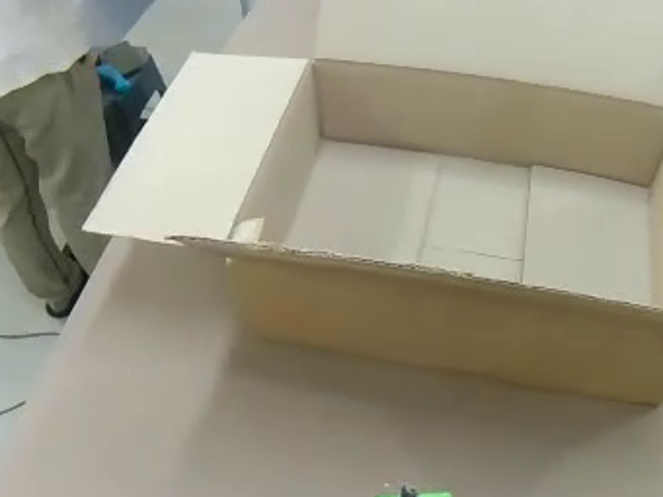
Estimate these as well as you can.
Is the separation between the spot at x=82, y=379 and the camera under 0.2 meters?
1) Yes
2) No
2)
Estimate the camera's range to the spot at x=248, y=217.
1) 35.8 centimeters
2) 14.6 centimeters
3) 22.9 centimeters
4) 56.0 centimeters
4)
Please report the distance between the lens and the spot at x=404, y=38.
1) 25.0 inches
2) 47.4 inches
1)
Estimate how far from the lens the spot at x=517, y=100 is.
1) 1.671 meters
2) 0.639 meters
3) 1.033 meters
2)
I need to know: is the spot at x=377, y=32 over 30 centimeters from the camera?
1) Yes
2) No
1)
